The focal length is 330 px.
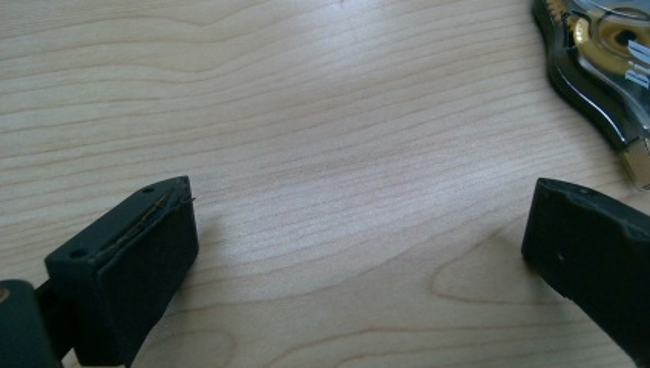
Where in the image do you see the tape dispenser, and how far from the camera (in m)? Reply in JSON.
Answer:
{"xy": [604, 62], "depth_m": 0.107}

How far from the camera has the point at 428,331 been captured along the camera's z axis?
0.087 metres

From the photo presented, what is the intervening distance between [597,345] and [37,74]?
7.91 inches

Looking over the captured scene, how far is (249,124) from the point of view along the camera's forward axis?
0.114m

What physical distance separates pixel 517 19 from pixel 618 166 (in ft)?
0.227

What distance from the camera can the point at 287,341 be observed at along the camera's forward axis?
0.286ft

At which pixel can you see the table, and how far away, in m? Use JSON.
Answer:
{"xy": [307, 115], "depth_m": 0.115}

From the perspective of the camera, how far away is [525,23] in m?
0.132

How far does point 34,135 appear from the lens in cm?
11.4

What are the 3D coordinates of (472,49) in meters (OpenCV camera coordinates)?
(0.057, -0.052, 0.127)

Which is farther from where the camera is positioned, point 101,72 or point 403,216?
point 101,72

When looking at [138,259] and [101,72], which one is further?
[101,72]

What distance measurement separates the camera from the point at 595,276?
0.202 feet

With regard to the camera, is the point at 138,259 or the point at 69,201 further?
the point at 69,201

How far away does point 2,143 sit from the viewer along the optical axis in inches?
4.44

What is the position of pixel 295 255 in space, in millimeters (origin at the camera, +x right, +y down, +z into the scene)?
(-9, 20, 96)

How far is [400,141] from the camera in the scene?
0.111m

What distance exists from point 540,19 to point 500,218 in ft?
0.285

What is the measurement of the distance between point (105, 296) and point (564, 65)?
146mm
